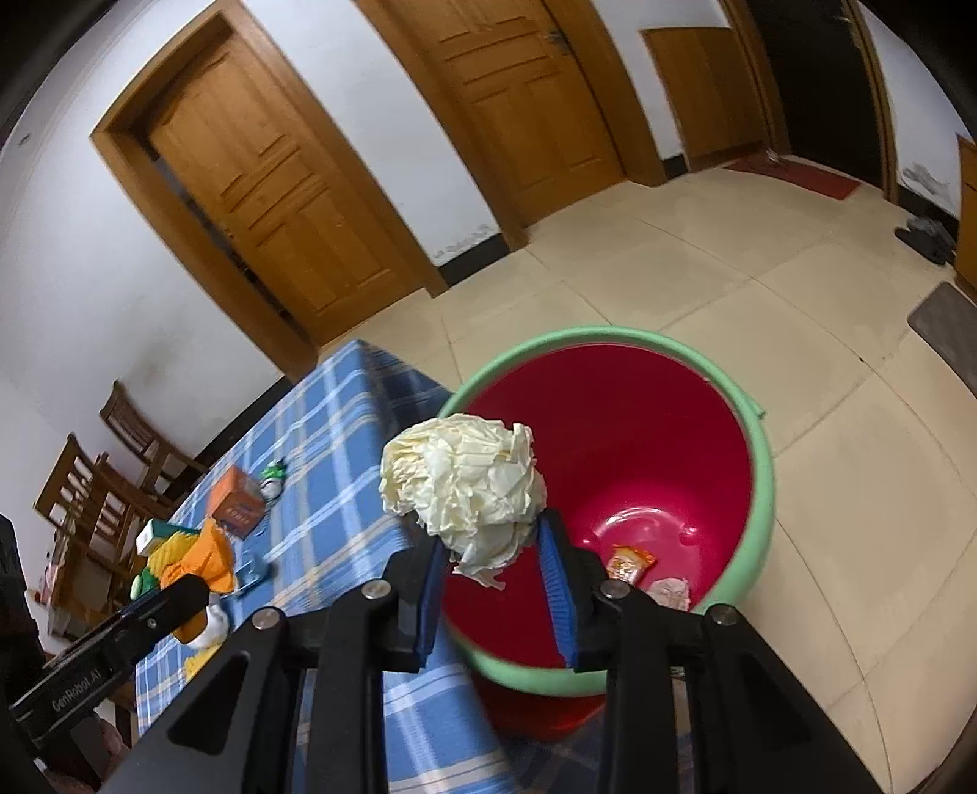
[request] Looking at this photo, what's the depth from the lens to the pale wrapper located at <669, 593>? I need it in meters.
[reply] 0.321 m
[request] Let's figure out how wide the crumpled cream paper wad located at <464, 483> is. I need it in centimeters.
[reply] 5.4 cm
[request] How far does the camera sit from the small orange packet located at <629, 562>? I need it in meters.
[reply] 0.370 m
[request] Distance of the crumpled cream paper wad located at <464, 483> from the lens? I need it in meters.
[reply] 0.109 m
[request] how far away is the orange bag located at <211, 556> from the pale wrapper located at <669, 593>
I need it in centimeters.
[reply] 38.1 cm
